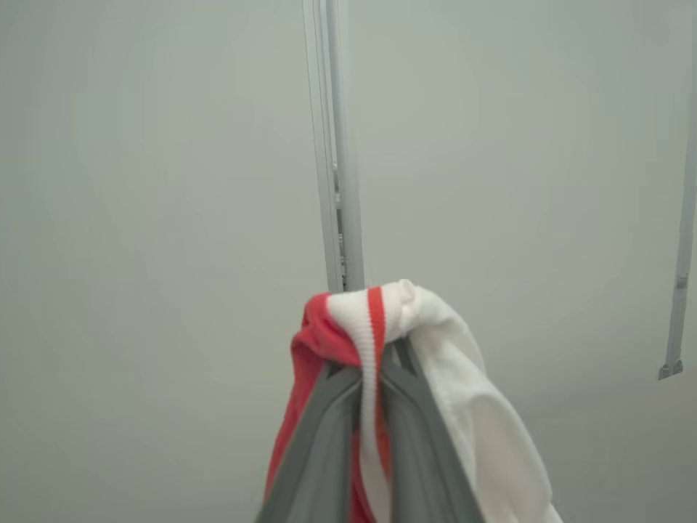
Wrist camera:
the spot at pixel <289, 18> → the spot at pixel <524, 260> length (metres) ... 0.665
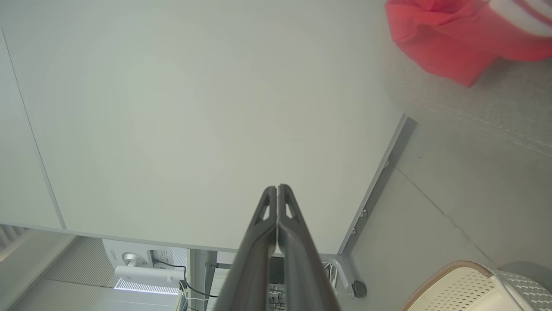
the spot at pixel <269, 138> → the spot at pixel <306, 120> length (metres) ... 0.131
